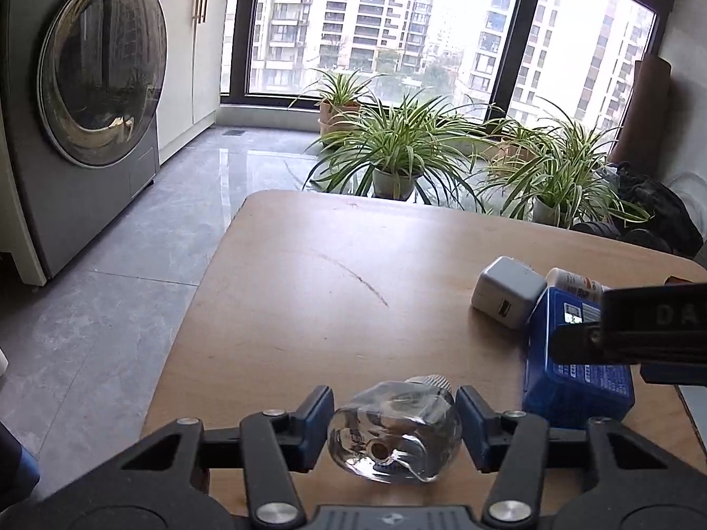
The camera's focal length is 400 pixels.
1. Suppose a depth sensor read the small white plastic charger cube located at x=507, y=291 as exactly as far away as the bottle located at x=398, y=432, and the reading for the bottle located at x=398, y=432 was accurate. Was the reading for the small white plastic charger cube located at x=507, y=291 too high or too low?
too low
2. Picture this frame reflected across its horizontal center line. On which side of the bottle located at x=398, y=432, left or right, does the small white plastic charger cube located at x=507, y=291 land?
right
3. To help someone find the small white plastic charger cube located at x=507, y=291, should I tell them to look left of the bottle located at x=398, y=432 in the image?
no
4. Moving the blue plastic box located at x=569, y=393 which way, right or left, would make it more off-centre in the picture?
right
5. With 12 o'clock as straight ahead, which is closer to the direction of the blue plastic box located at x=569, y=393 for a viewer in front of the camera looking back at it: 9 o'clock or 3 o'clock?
9 o'clock
